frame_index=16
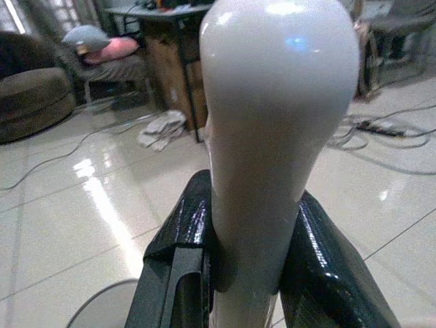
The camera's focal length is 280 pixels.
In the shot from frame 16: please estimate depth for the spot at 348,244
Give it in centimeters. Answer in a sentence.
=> From the lens, the spot at 348,244 is about 6.6 cm away.
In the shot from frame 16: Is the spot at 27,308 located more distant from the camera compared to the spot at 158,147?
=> nope
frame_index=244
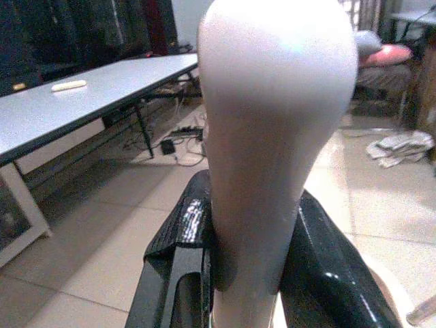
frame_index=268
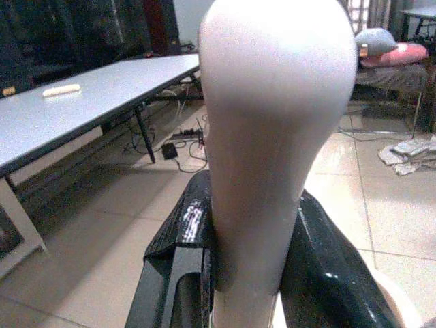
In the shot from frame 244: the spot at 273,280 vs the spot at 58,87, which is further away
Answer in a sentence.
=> Ranking the spot at 273,280 and the spot at 58,87 by depth, the farther comes out as the spot at 58,87.
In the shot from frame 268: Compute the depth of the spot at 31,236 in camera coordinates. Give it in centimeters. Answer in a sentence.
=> The spot at 31,236 has a depth from the camera of 115.9 cm.
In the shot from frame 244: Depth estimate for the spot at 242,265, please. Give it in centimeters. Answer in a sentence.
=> From the lens, the spot at 242,265 is about 6.6 cm away.
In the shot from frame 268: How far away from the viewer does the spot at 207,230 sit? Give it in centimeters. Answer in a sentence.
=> The camera's distance to the spot at 207,230 comes out to 6.3 cm.
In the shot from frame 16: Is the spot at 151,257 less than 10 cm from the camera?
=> yep
